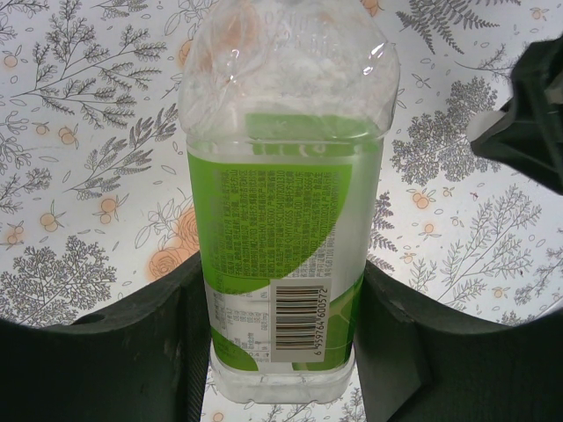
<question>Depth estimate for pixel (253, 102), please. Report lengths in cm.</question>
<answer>8.0</answer>
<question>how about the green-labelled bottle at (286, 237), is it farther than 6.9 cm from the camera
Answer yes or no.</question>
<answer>yes</answer>
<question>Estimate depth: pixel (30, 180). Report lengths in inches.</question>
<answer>10.5</answer>
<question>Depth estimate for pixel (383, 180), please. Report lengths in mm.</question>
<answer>304</answer>
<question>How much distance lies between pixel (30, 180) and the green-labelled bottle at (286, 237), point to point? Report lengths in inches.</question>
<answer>10.5</answer>
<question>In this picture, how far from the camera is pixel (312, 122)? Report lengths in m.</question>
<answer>0.078</answer>
